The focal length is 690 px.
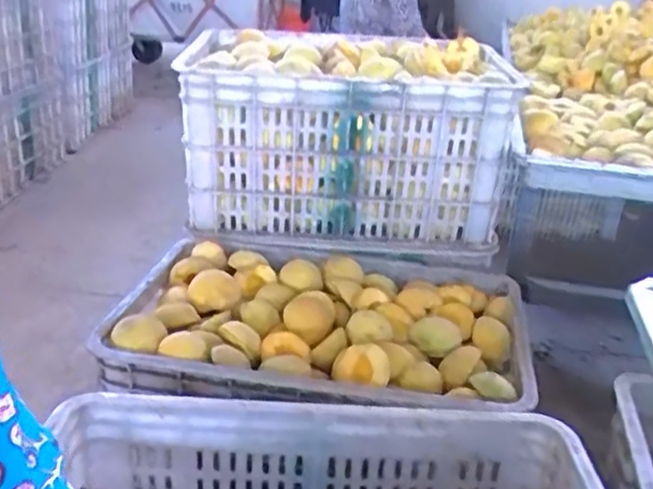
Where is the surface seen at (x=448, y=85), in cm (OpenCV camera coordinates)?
(18.6, -24.4, 105.7)

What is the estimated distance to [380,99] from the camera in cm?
103.2

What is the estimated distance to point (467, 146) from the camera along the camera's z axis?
3.541ft

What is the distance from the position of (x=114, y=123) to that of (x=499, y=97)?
205.0 cm

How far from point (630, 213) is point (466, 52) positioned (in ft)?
3.254

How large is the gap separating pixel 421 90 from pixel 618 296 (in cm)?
58.8

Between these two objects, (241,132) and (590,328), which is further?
(590,328)

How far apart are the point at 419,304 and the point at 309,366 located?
0.640ft

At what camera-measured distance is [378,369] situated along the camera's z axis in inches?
31.77

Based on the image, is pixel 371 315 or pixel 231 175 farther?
pixel 231 175

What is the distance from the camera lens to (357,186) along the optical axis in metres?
1.113

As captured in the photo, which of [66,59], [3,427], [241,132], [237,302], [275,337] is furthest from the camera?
[66,59]

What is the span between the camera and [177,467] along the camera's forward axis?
2.419 ft

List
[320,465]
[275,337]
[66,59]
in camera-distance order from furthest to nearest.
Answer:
[66,59], [275,337], [320,465]

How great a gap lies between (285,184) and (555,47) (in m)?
1.077

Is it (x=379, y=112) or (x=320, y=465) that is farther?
(x=379, y=112)

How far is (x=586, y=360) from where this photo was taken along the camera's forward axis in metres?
1.399

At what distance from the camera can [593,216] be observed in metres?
1.914

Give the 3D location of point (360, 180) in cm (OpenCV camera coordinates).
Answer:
(5.4, -10.3, 111.0)

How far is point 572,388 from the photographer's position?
1.294 m

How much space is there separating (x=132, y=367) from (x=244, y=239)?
359 millimetres

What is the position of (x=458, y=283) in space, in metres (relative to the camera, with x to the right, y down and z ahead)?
(0.203, 0.061, 1.068)

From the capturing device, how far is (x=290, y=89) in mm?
1017
